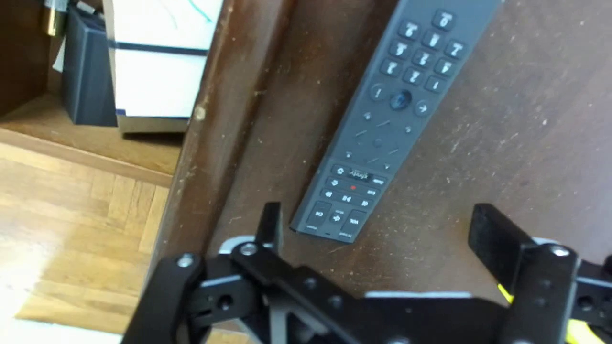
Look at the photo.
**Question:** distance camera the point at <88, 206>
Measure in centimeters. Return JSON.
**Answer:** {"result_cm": 80.4}

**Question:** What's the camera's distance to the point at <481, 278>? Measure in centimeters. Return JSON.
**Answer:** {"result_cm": 30.6}

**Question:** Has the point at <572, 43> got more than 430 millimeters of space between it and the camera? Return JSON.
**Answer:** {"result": false}

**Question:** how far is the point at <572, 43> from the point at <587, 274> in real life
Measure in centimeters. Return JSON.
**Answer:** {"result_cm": 16.0}

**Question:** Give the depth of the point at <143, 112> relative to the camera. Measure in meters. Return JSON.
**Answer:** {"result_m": 0.252}

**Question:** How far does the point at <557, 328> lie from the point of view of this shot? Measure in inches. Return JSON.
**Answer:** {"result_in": 2.9}

